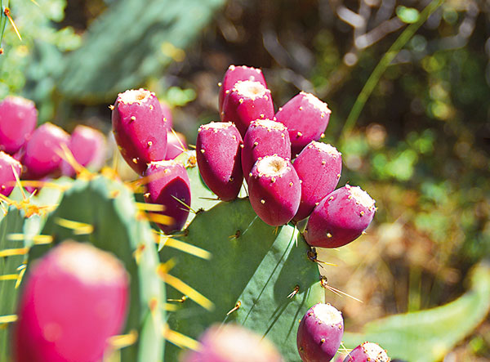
Tell me if the magenta prickly pear fruit at (x=140, y=128) is wider than 0.8 inches. Yes.
What's the camera depth reading for the magenta prickly pear fruit at (x=140, y=128) in inches? 25
